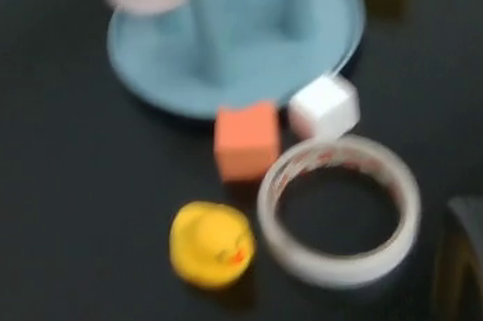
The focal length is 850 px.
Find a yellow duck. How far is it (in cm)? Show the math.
Position in the image: (211, 236)
Opposite edges: (169, 240), (253, 252)
Span in the image = √((253 - 169)² + (252 - 240)²) = 85 px
True span ≈ 5.1 cm
Depth = focal length × true span / span in the image = 850 × 5.1 / 85 = 51.0 cm
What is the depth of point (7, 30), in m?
0.688
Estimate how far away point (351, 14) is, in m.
0.644
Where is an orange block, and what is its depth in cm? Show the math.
Position in the image: (249, 141)
Opposite edges: (247, 108), (247, 180)
Span in the image = 180 - 108 = 72 px
True span ≈ 4.7 cm
Depth = focal length × true span / span in the image = 850 × 4.7 / 72 = 55.5 cm
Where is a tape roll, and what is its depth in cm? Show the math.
Position in the image: (356, 152)
Opposite edges: (257, 212), (420, 212)
Span in the image = 420 - 257 = 163 px
True span ≈ 9.4 cm
Depth = focal length × true span / span in the image = 850 × 9.4 / 163 = 49.0 cm
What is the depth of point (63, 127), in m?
0.604
